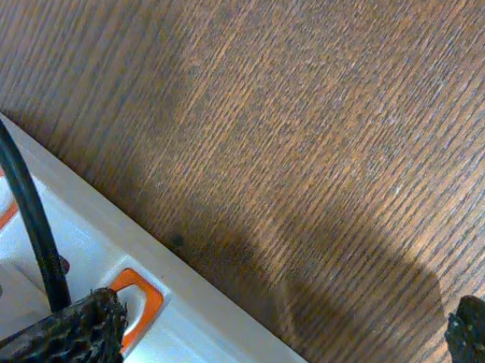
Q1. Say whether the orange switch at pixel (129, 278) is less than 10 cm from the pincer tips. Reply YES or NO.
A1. YES

